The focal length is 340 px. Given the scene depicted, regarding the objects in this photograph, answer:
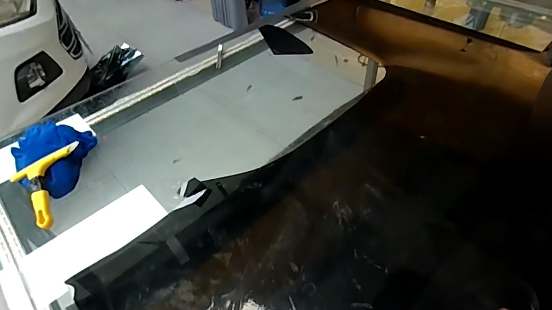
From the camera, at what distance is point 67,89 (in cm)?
168.3

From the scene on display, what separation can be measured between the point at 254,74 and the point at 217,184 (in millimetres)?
936

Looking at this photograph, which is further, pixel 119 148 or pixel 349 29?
pixel 349 29

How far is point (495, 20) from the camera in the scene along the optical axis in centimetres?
196.3

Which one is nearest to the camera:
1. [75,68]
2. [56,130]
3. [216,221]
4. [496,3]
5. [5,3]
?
[56,130]

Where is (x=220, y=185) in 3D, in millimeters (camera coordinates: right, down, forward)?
(-281, 156, 1735)

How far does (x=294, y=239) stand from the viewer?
3.295 feet

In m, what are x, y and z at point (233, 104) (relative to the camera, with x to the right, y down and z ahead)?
(-0.271, -0.322, 2.209)

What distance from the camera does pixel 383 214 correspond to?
1.052 metres

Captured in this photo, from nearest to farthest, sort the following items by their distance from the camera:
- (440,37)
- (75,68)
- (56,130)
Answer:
(56,130), (75,68), (440,37)

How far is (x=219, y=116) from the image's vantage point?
2.182m

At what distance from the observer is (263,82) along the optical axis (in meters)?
2.400

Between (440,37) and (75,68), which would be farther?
(440,37)

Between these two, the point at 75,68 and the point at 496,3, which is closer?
the point at 75,68

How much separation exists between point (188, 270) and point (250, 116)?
143.4 cm

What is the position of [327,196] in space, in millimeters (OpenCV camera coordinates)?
(168, 135, 1115)

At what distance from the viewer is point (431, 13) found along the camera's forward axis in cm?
210.0

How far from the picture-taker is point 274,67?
2.397m

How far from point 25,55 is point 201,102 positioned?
91.8 centimetres

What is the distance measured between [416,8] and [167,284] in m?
2.085

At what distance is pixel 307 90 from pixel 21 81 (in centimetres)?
167.0

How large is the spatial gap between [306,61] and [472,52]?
1.038m

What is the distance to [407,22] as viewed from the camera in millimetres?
2196
